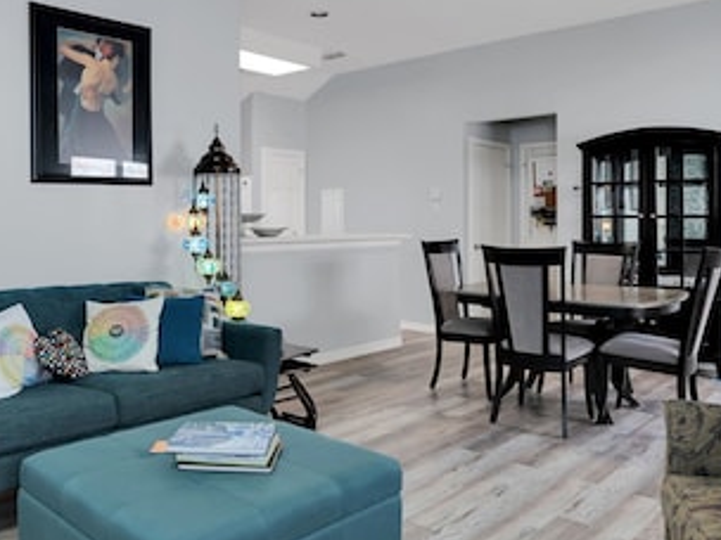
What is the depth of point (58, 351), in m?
2.963
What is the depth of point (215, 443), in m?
1.915
